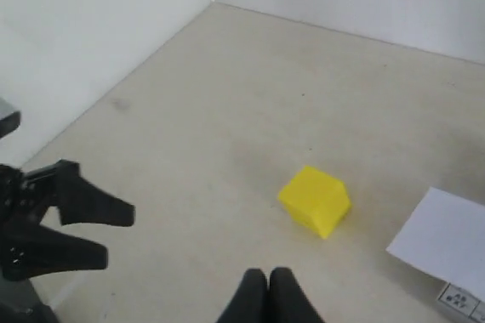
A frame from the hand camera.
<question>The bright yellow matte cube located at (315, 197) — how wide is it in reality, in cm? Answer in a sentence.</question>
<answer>Width-wise, the bright yellow matte cube located at (315, 197) comes in at 8.1 cm.</answer>
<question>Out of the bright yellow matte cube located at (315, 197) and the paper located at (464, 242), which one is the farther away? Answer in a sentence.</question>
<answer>Comparing the bright yellow matte cube located at (315, 197) with the paper located at (464, 242), the object at greater depth is the bright yellow matte cube.</answer>
